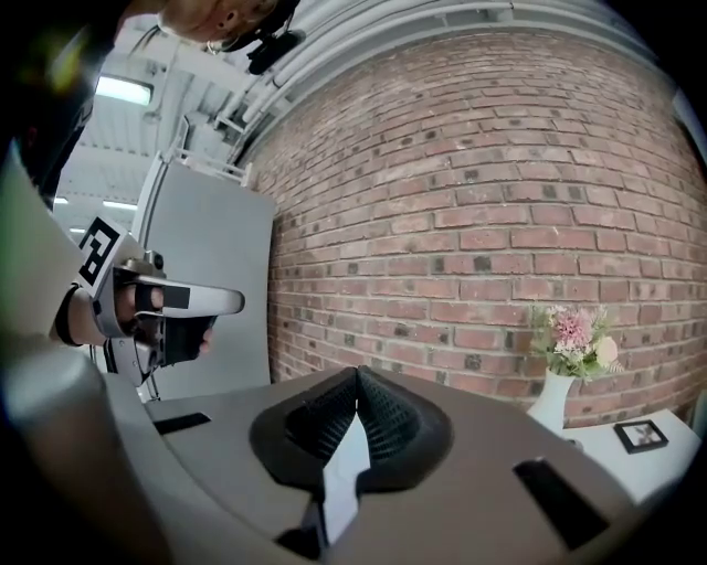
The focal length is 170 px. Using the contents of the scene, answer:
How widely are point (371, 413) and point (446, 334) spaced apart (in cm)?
38.0

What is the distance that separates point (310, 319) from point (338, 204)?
47.1cm

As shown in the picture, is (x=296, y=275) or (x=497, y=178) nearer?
(x=497, y=178)

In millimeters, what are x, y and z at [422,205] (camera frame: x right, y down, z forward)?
(189, -215, 437)

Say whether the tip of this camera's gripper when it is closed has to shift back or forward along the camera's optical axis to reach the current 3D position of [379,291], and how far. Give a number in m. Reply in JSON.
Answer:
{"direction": "forward", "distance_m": 0.393}

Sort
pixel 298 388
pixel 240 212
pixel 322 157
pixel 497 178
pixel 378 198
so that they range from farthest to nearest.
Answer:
1. pixel 322 157
2. pixel 240 212
3. pixel 378 198
4. pixel 497 178
5. pixel 298 388

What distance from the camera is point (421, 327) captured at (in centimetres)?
42.5

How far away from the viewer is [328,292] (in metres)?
0.61

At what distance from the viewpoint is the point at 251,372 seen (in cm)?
65.2

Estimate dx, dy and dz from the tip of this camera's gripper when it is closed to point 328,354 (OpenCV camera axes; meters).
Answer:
(-0.099, 0.230, 0.495)

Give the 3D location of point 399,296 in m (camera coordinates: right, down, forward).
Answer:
(0.122, 0.045, 0.466)

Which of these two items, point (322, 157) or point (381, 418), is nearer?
point (381, 418)

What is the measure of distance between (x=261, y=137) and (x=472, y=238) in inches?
84.89

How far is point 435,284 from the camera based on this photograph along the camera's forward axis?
0.41m

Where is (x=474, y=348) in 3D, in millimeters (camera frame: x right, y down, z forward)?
(292, 168, 347)

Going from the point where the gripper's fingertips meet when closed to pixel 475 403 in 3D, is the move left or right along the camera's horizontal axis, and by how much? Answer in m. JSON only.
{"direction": "right", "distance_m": 0.060}

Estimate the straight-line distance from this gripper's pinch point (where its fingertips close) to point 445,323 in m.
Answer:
0.37

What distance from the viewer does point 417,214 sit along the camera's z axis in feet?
1.46

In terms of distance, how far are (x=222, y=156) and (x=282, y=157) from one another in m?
1.34

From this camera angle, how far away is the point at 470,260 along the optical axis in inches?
14.46

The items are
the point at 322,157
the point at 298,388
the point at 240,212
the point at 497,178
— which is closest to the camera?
the point at 298,388

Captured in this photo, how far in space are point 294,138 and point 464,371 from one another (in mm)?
1468

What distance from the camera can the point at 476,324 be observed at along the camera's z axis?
350 millimetres

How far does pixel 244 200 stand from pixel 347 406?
33.58 inches

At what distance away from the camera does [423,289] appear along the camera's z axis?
1.404 feet

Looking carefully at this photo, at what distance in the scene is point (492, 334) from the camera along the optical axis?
12.88 inches

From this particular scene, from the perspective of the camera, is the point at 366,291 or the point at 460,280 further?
the point at 366,291
